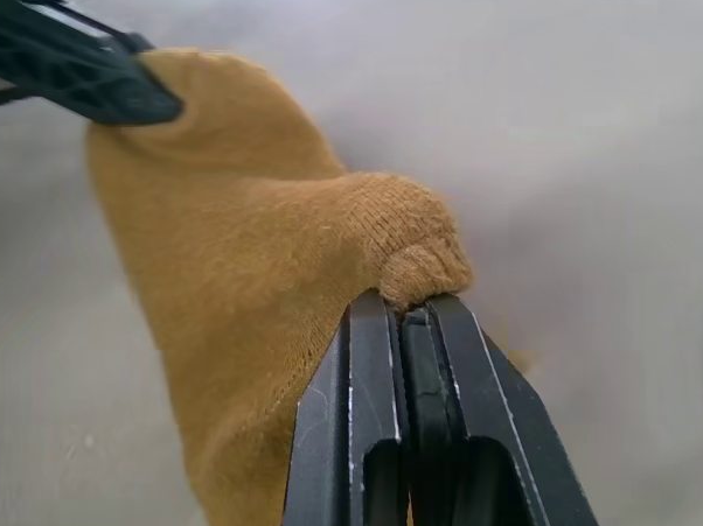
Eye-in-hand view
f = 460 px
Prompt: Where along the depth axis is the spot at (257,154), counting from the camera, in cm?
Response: 15.6 centimetres from the camera.

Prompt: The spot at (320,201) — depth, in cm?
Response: 11.4 centimetres.

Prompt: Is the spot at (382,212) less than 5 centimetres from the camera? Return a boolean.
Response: false

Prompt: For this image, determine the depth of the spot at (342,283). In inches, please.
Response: I'd say 4.1 inches.

